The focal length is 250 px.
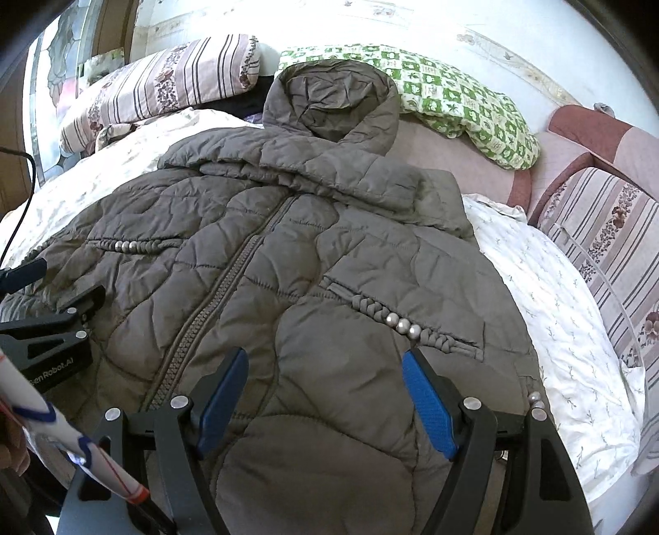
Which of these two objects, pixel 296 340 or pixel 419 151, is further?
pixel 419 151

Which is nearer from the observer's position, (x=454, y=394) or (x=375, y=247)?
(x=454, y=394)

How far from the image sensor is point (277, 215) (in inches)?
10.03

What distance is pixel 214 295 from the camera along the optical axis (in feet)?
0.53

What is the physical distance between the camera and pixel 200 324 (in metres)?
0.14

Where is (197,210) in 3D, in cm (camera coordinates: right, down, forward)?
(-13.3, -7.7, 23.1)

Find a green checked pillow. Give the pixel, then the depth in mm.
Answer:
(461, 103), 397 mm

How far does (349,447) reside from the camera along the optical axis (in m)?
0.10

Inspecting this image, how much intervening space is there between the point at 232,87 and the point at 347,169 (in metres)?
0.56

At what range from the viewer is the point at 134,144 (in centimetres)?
44.5

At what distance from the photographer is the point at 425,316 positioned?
0.589 ft

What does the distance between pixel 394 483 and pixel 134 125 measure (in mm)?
943

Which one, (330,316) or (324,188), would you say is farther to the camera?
(324,188)

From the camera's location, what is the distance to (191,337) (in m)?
0.13

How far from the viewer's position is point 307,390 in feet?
0.41

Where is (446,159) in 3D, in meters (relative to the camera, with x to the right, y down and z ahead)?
(0.306, -0.316, 0.535)

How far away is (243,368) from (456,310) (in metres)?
0.17

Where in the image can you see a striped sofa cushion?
[610, 231]

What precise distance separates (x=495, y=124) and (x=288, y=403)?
0.68 m
